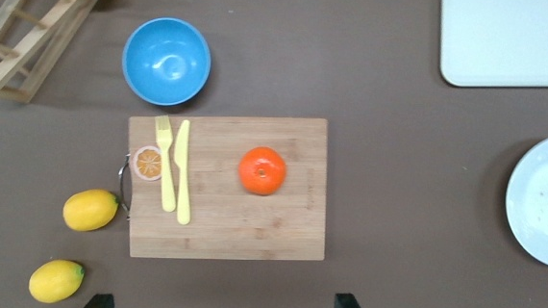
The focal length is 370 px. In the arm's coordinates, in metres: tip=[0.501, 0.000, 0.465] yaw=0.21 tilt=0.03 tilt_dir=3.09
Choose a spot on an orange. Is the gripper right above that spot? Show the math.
Orange: at (262, 170)
Going straight down, the gripper lands at: (251, 180)
Error right in the image ≈ 0.018 m
Error up in the image ≈ 0.016 m
Image right, in the arm's axes = (cos(yaw), sin(yaw)) = (cos(0.21), sin(0.21)) = (0.978, 0.208)
Image up, in the arm's axes = (-sin(yaw), cos(yaw)) = (-0.208, 0.978)
Move = error right · image right + error up · image up = 0.018 · (0.978, 0.208) + 0.016 · (-0.208, 0.978) = (0.014, 0.019) m
Goal = tip + move = (0.501, 0.000) + (0.014, 0.019) = (0.515, 0.019) m
Length of the move = √(0.014² + 0.019²) = 0.024 m
Lined up (within 0.02 m)? 0.024 ≥ 0.02, so no
